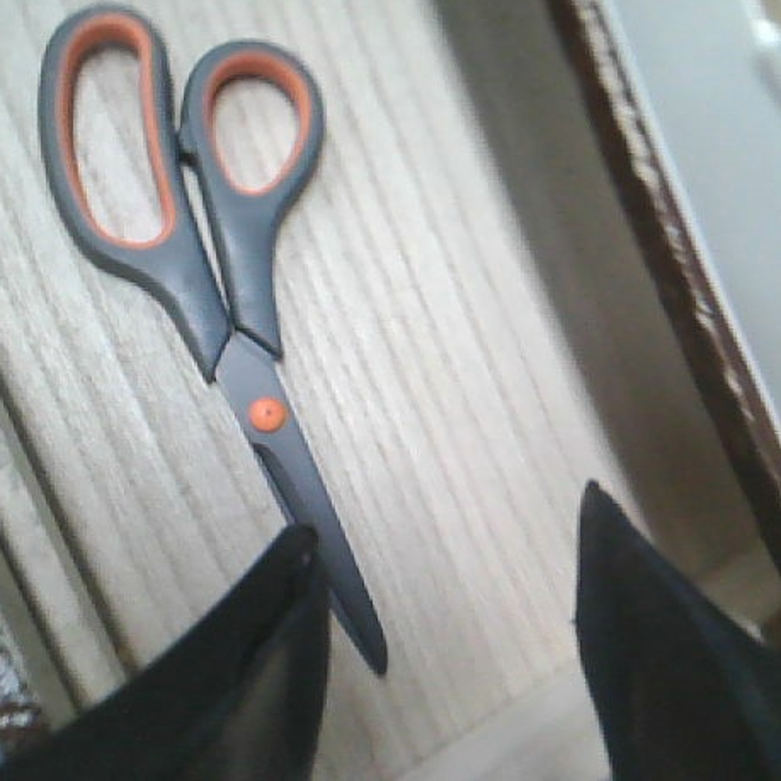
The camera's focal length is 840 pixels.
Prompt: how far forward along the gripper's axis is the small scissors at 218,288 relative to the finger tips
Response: 12.5 centimeters from the fingertips.

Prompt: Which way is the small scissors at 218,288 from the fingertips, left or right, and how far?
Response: My estimate is 6.6 centimeters left.

